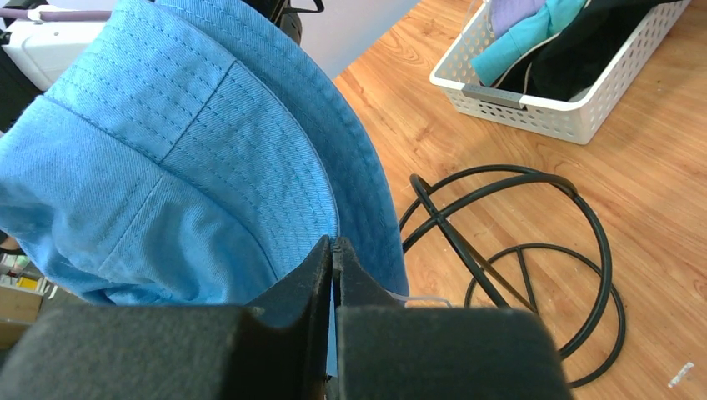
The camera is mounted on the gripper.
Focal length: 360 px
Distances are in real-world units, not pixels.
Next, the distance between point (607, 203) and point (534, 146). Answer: roughly 4.4 inches
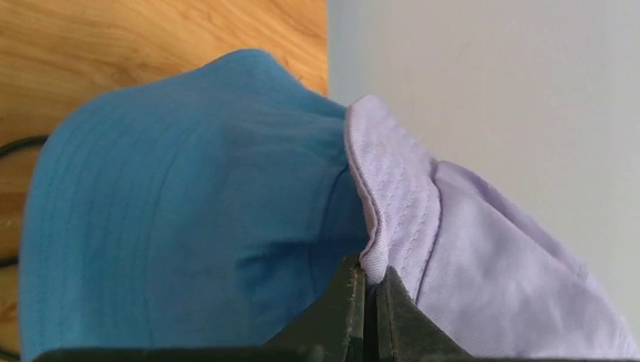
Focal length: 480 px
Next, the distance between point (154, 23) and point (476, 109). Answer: roughly 20.4 inches
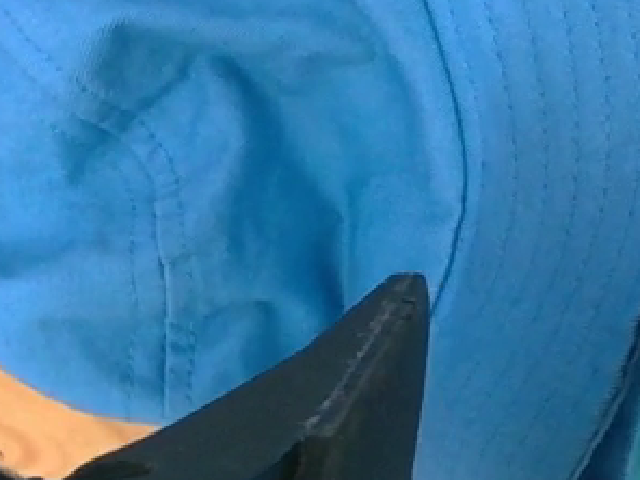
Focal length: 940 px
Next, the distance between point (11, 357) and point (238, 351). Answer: roughly 1.6 inches
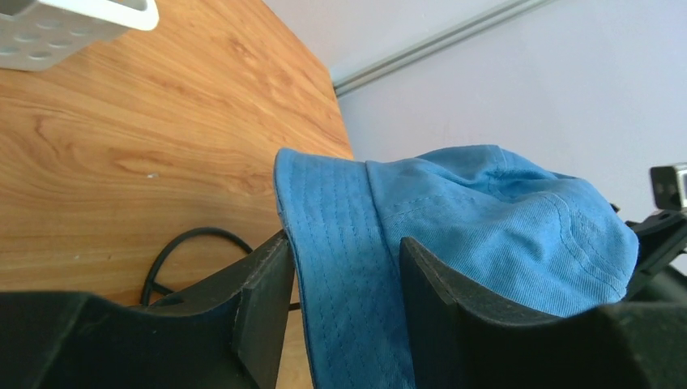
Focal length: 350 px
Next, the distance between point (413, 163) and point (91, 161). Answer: roughly 7.6 inches
